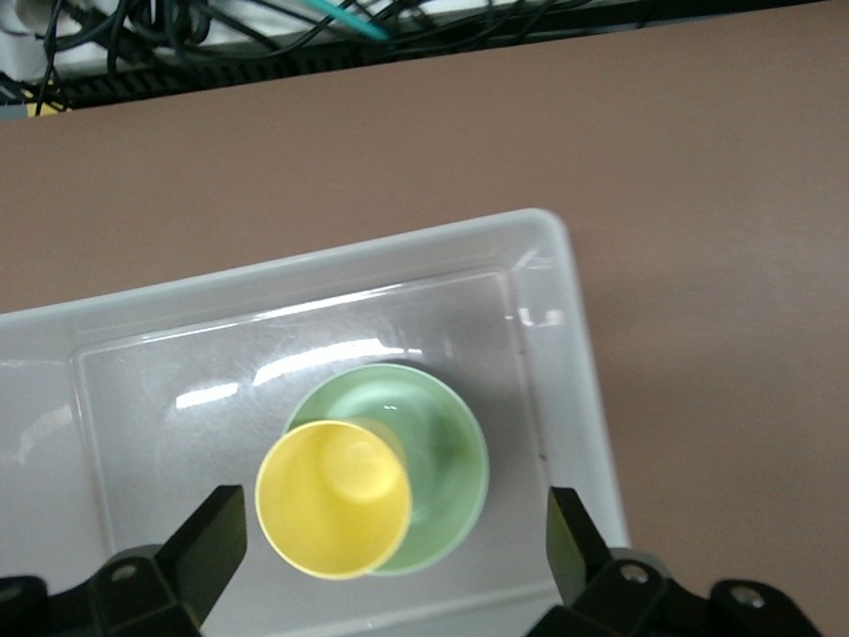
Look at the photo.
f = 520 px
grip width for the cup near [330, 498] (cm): 7.8
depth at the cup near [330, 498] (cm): 31.6
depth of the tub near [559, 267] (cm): 24.5
